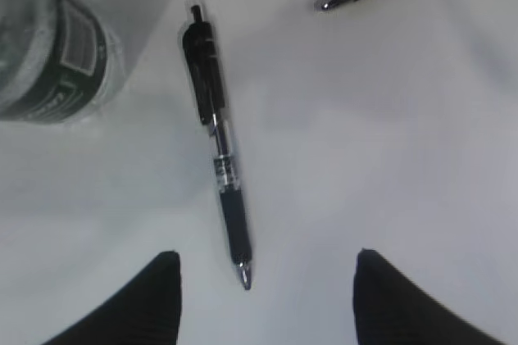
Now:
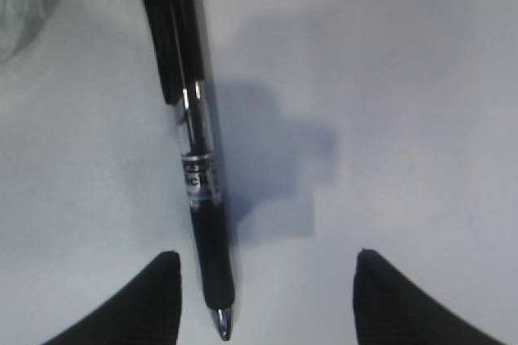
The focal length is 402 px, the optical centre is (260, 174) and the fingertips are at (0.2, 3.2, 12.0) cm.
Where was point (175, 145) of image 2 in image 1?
[208, 152]
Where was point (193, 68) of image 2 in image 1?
[217, 99]
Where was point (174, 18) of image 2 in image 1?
[206, 71]
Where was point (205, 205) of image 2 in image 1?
[228, 187]
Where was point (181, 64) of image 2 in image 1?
[211, 99]
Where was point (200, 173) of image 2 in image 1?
[225, 166]
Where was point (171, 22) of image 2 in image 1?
[205, 74]
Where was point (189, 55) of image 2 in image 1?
[216, 92]
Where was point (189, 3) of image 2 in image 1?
[215, 62]
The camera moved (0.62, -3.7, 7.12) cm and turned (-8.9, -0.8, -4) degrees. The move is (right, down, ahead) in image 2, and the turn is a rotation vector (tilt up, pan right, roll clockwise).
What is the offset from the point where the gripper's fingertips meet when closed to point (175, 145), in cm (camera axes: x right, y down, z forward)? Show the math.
Same point in image 1: (208, 152)
Lens distortion: small
Corrected for the turn = (208, 152) rotated by (8.9, 0.8, 4) degrees = (217, 85)
Disparity in y = 85 − 145 = -60 px
Pixels from centre = 85 − 174 = -89 px
Depth = (focal length × move down − pixels from centre × move ahead) / disparity = (402 × (-3.7) − (-89) × 7.12) / (-60) = (-1487.4 − (-633.68)) / (-60) = -853.72 / (-60) = 14.2 cm
Right of the camera = (x − centre x) × depth / focal length = (175 − 260) × 14.2 / 402 = -3.0 cm
Down from the camera = (y − centre y) × depth / focal length = (145 − 174) × 14.2 / 402 = -1.0 cm
Offset = (right, down, depth) − fingertips = (-3.0, -1.0, 14.2) − (0.2, 3.2, 12.0) = (-3.2, -4.2, 2.2) cm
Is that point where the fingertips would close? no
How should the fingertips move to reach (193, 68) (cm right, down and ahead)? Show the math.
Same point in image 1: (217, 99)
Lens distortion: small
Corrected for the turn = (217, 99) rotated by (8.9, 0.8, 4) degrees = (229, 29)
Disparity in y = 29 − 68 = -39 px
Pixels from centre = 29 − 174 = -145 px
Depth = (focal length × move down − pixels from centre × move ahead) / disparity = (402 × (-3.7) − (-145) × 7.12) / (-39) = (-1487.4 − (-1032.4)) / (-39) = -455 / (-39) = 11.7 cm
Right of the camera = (x − centre x) × depth / focal length = (193 − 260) × 11.7 / 402 = -1.9 cm
Down from the camera = (y − centre y) × depth / focal length = (68 − 174) × 11.7 / 402 = -3.1 cm
Offset = (right, down, depth) − fingertips = (-1.9, -3.1, 11.7) − (0.2, 3.2, 12.0) = (-2.1, -6.3, -0.3) cm
Is that point where the fingertips would close? no
